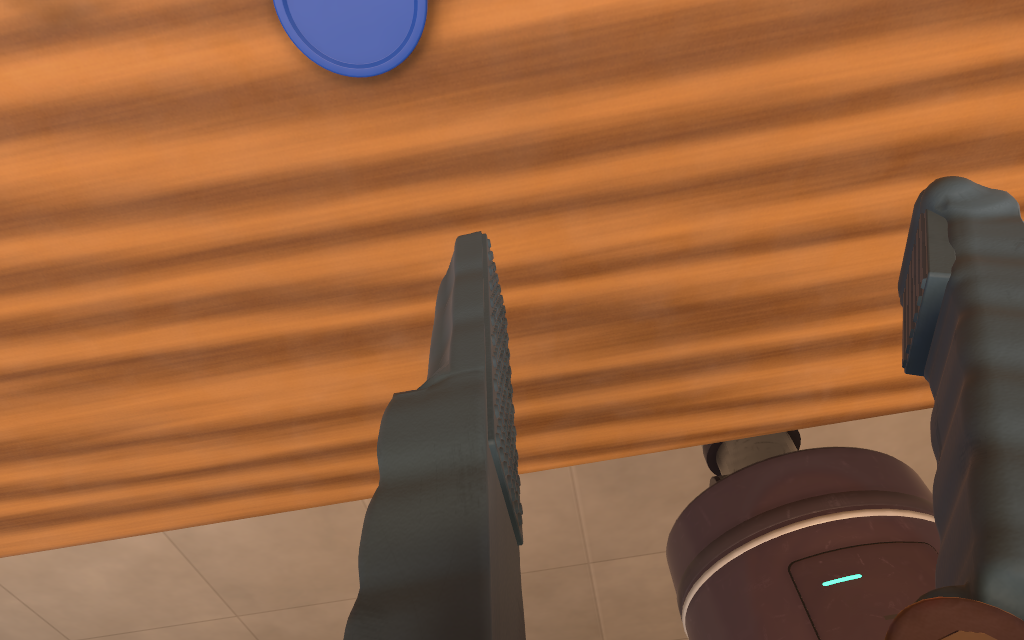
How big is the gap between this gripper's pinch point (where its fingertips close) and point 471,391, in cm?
8.0

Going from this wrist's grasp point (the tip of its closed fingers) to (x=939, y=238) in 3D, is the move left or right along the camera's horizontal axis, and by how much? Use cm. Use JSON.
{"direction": "right", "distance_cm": 10.8}

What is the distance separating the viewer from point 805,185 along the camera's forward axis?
420mm

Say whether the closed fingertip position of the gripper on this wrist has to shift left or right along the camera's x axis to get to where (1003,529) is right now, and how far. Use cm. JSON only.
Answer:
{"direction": "right", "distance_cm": 7.5}

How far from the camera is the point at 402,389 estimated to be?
1.676 feet

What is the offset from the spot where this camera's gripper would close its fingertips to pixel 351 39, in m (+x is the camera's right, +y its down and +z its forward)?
(-0.083, -0.139, 0.136)

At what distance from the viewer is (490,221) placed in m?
0.424

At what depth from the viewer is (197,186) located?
1.306 feet

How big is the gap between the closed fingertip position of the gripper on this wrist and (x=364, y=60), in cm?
20.8

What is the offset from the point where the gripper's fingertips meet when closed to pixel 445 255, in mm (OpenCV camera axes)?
(-42, -31, 235)

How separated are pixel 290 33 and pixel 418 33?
68mm

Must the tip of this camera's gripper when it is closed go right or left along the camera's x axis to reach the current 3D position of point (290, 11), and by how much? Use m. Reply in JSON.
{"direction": "left", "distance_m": 0.113}

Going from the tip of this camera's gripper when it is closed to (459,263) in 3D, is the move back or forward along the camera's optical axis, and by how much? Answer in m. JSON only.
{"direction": "back", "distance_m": 0.025}

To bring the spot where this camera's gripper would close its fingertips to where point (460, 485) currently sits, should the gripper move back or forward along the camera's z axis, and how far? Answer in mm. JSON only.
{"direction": "back", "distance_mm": 94}

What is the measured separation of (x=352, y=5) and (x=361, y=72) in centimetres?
3.4

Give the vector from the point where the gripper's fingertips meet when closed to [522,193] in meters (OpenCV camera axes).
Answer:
(0.011, -0.070, 0.210)

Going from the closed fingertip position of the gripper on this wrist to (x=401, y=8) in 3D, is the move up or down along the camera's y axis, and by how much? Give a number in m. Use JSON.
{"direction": "up", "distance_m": 0.152}

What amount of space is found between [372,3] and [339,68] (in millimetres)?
39

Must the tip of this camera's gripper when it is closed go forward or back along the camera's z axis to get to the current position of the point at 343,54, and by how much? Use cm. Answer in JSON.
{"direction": "forward", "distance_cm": 14.0}

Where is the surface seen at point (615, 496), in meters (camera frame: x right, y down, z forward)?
(0.304, 0.518, 1.826)
